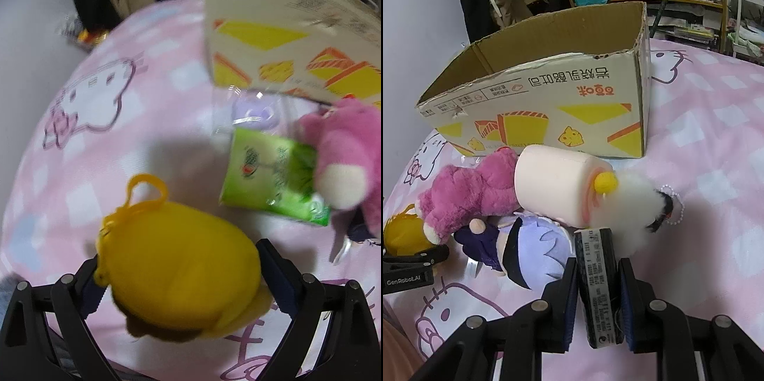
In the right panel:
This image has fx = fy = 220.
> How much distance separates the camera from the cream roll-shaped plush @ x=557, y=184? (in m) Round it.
Roughly 0.13 m.
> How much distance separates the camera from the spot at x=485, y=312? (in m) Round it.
Roughly 0.17 m.
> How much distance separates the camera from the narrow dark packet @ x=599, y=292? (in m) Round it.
Roughly 0.10 m.
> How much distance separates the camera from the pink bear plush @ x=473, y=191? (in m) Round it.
Roughly 0.17 m.
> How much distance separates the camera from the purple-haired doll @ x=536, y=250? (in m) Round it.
Roughly 0.14 m.
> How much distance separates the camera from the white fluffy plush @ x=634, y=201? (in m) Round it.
Roughly 0.13 m.
